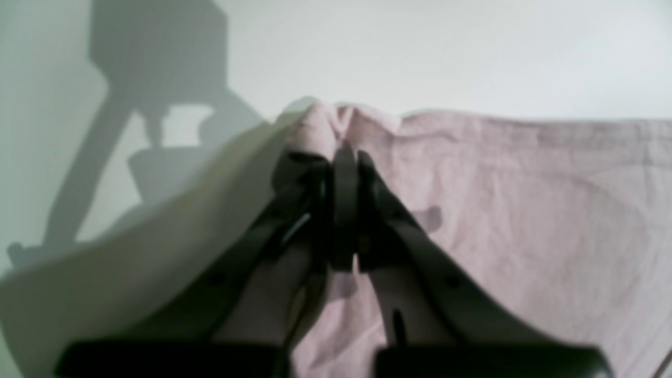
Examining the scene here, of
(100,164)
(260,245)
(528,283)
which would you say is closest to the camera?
(260,245)

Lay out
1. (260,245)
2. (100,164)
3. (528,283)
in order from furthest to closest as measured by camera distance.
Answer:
(528,283)
(100,164)
(260,245)

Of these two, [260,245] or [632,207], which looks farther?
[632,207]

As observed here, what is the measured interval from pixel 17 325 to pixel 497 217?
196 mm

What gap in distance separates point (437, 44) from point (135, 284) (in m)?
0.15

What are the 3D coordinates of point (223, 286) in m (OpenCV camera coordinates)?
(-0.025, 0.020, 0.060)

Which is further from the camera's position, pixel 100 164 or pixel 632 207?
pixel 632 207

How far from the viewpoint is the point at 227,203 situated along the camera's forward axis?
0.11 metres

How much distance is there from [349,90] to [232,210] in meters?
0.07

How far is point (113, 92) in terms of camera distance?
9.8 cm

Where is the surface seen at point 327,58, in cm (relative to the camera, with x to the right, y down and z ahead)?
(-0.6, -5.2, 11.1)

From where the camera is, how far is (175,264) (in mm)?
108

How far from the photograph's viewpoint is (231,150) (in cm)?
10.8

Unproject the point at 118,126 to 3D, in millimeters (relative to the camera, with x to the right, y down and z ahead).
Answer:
(-79, -23, 100)

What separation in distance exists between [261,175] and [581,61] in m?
0.15

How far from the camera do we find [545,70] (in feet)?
0.42

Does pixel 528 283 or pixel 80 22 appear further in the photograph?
pixel 528 283

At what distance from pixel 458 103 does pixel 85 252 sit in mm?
156

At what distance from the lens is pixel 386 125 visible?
4.62 inches

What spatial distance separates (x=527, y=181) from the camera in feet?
0.43

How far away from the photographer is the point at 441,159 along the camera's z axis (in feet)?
0.41

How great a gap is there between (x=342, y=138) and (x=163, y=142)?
66mm

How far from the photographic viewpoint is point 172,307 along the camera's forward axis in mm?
55
